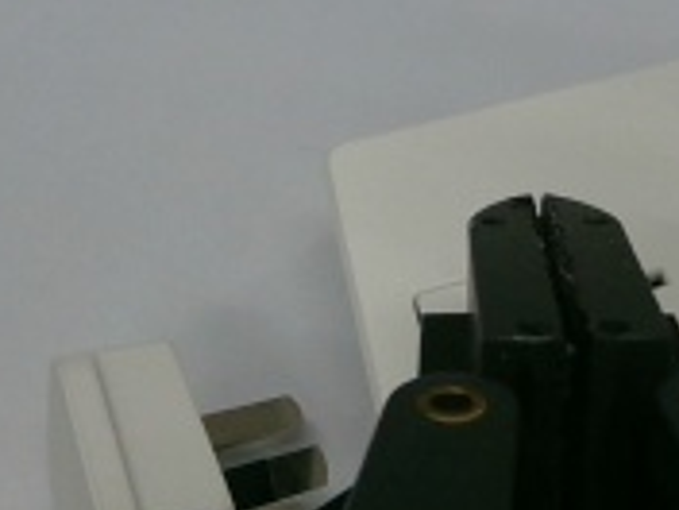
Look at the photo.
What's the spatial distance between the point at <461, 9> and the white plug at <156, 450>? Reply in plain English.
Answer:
They're about 128 mm apart.
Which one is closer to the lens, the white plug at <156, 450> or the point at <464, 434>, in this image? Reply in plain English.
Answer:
The point at <464, 434> is closer to the camera.
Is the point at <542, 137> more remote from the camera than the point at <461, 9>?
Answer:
No.
